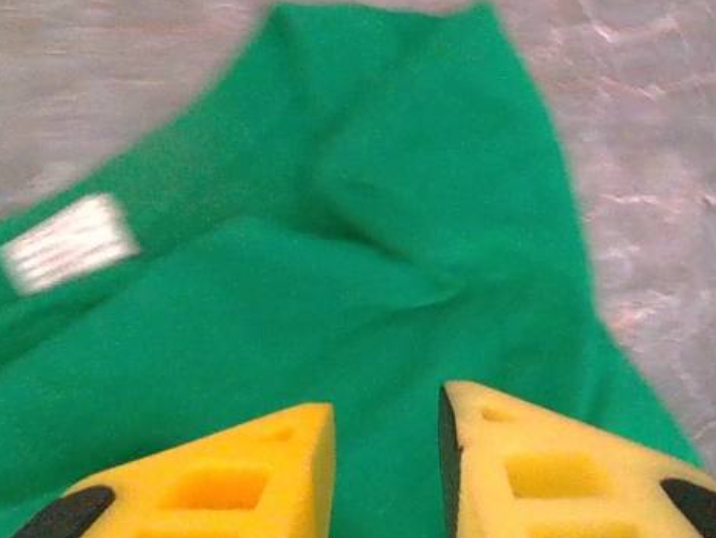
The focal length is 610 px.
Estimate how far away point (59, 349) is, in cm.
17.4
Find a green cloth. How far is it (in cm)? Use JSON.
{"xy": [357, 222], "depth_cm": 18.6}
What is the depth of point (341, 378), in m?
0.184
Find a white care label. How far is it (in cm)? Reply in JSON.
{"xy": [86, 237], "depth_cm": 18.2}
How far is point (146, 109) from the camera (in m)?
0.187
